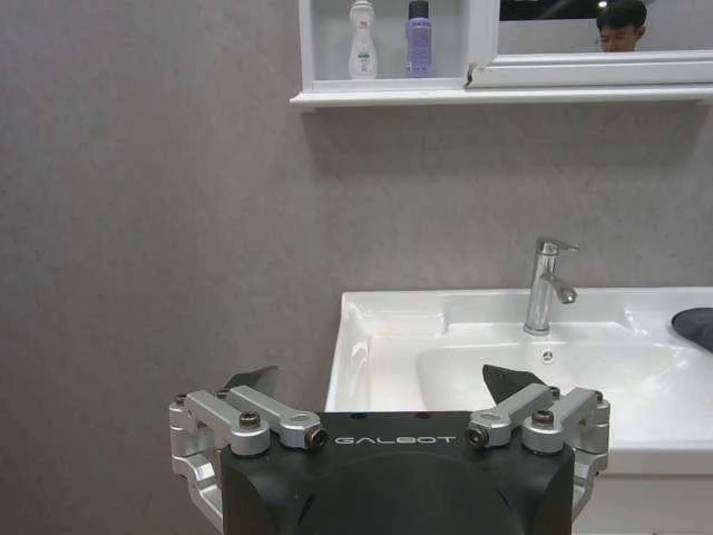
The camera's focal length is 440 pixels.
Q: Is the camera closer to pixel [685, 422] than to pixel [116, 514]?
[1] Yes
[2] No
A: 1
Q: Is pixel [516, 194] further back in the scene than pixel [615, 470]?
[1] No
[2] Yes
A: 2
Q: Along the viewing direction, how far away is pixel [455, 367]?
[1] 1.561 metres
[2] 0.838 metres
A: 2
Q: Along the viewing direction, how far away is pixel [460, 154]?
[1] 0.871 metres
[2] 0.478 metres
A: 1
Q: what depth is pixel [196, 105] at
[1] 0.855 metres
[2] 3.312 metres
[3] 1.683 metres
A: 1
Q: Measure the straight-line distance from pixel [615, 470] to pixel [460, 154].
[1] 0.154 metres
[2] 0.078 metres
[3] 0.305 metres
[4] 0.605 metres
A: 4
Q: how far is pixel [116, 514] from pixel [516, 194] in real life
[1] 0.708 metres
[2] 2.247 metres
[3] 1.262 metres
[4] 0.398 metres
A: 3
